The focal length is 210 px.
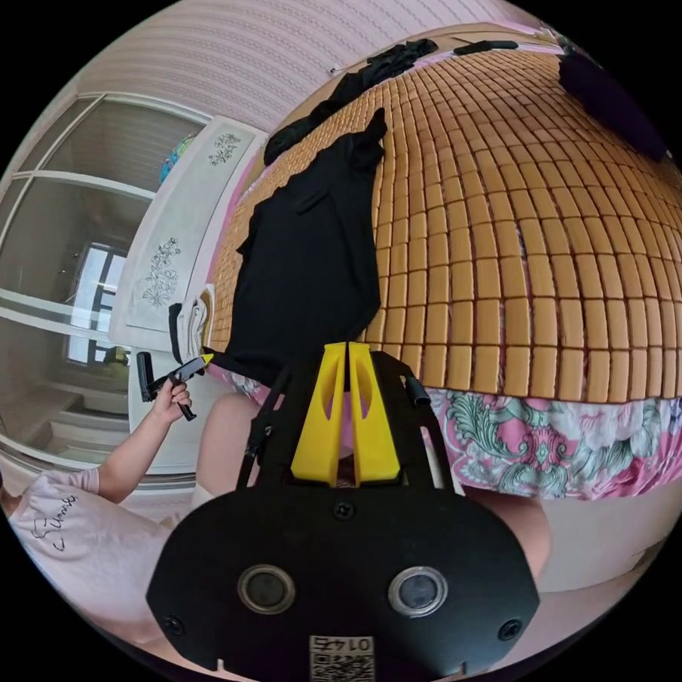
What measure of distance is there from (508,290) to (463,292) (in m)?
0.039

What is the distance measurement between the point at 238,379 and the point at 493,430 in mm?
534

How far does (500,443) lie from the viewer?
125 mm

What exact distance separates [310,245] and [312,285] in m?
0.078

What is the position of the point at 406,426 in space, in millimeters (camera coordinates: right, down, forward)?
(23, 30, 70)

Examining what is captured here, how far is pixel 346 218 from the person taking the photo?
10.26 inches

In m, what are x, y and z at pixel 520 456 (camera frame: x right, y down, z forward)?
(0.139, 0.089, 0.112)

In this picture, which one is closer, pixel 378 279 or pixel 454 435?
pixel 454 435

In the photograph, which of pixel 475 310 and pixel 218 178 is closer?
pixel 475 310

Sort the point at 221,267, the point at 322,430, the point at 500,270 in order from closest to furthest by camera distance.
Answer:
the point at 322,430, the point at 500,270, the point at 221,267

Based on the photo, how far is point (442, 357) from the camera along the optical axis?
167 mm

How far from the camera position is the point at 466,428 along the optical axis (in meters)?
0.146

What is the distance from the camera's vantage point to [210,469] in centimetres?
33.7

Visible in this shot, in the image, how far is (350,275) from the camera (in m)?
0.248

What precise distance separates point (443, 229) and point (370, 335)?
137mm

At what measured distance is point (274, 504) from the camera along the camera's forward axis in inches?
1.71

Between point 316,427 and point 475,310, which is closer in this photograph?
point 316,427

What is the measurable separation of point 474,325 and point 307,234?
29.9cm

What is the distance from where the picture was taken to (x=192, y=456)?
42.74 inches

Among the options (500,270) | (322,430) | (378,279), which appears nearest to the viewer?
(322,430)

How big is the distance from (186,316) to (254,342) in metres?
0.468

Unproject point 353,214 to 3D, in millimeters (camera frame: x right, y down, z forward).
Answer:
(16, -168, 252)

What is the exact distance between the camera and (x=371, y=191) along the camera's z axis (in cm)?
26.8
